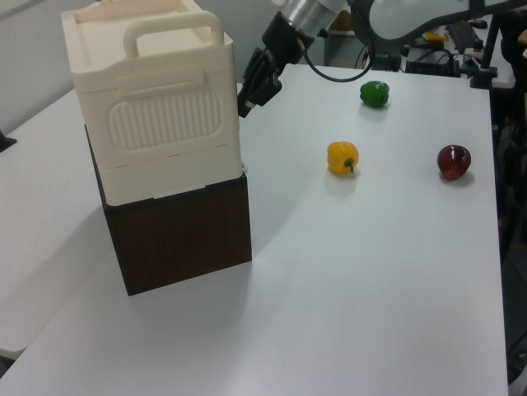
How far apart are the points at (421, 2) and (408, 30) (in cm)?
3.9
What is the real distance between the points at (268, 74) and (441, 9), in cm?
28.3
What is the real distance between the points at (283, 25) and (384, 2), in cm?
17.9
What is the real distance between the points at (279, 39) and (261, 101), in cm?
10.7
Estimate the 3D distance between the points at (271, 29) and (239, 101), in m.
0.15
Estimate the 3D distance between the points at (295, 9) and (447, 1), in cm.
22.2
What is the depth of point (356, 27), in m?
0.71
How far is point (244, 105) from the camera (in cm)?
87.1
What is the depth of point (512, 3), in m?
0.69
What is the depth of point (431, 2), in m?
0.68
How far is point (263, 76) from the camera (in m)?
0.84
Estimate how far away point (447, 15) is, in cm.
68.8
